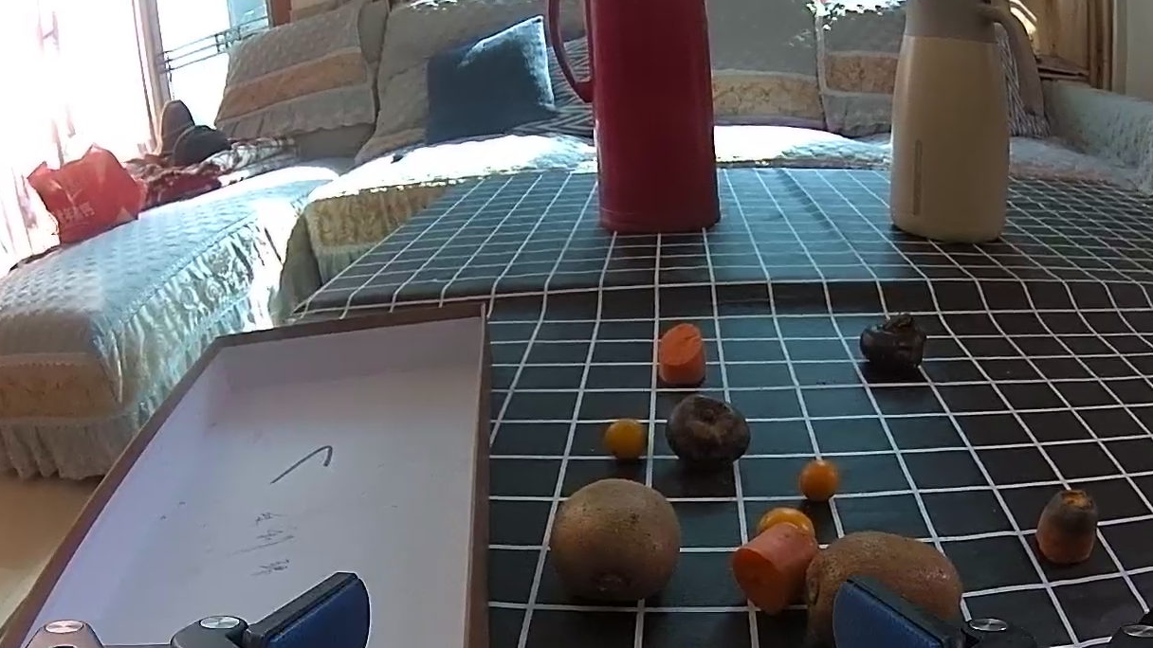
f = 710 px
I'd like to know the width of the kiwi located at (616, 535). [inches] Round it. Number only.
2

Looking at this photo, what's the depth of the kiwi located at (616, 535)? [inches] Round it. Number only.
10

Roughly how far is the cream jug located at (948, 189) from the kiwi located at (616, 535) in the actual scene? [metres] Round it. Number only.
0.53

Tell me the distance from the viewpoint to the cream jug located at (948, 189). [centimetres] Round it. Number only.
60

